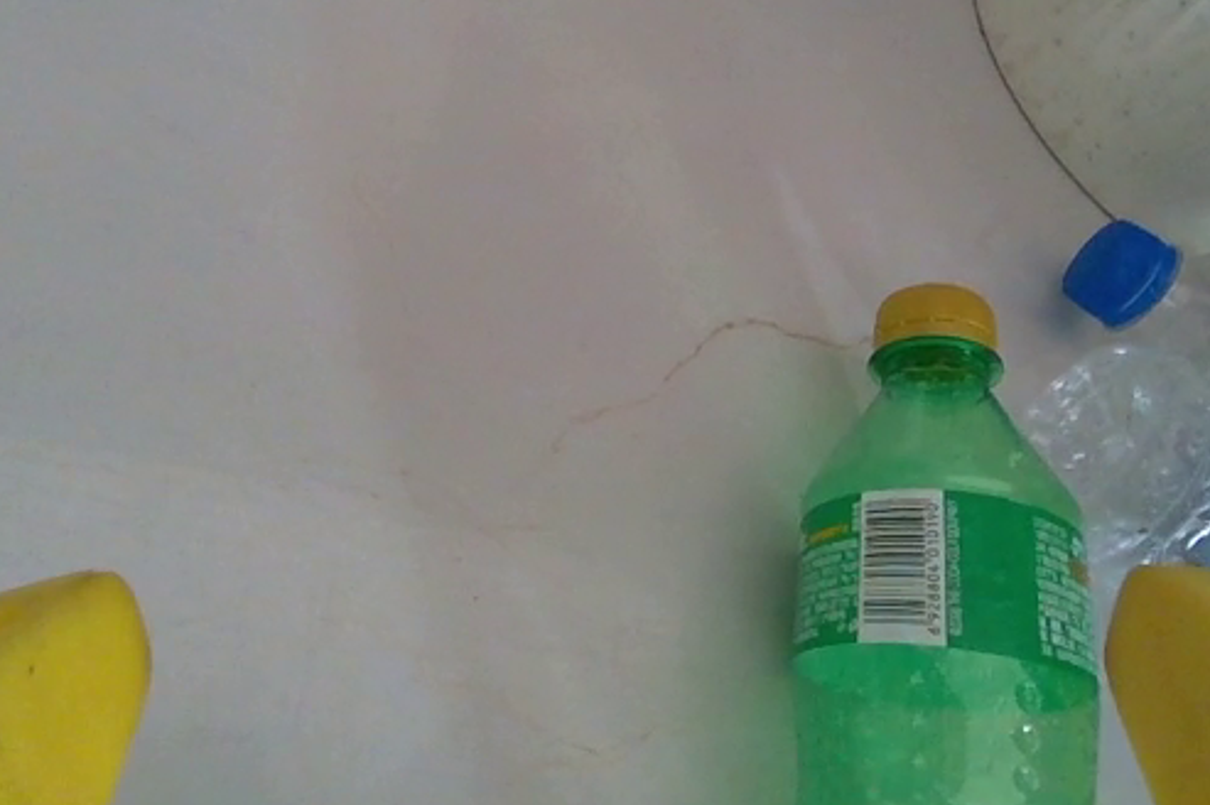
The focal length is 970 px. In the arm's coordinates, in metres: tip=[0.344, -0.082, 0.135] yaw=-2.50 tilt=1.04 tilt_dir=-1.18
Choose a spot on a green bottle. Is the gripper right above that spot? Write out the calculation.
Green bottle: pixel (941, 644)
Going straight down, the gripper lands at: (388, 729)
Gap right in the picture: about 0.089 m
Gap up in the picture: about 0.012 m
Picture right, in the arm's axes = (cos(yaw), sin(yaw)) = (cos(-2.50), sin(-2.50)) = (-0.801, -0.598)
Picture up, in the arm's axes = (-sin(yaw), cos(yaw)) = (0.598, -0.801)
Move = gap right * picture right + gap up * picture up = 0.089 * (-0.801, -0.598) + 0.012 * (0.598, -0.801) = (-0.064, -0.063) m
Goal = tip + move = (0.344, -0.082) + (-0.064, -0.063) = (0.280, -0.145) m
Length of the move = sqrt((-0.064)^2 + (-0.063)^2) = 0.090 m
Lined up (within 0.02 m)? 0.090 >= 0.02, so no
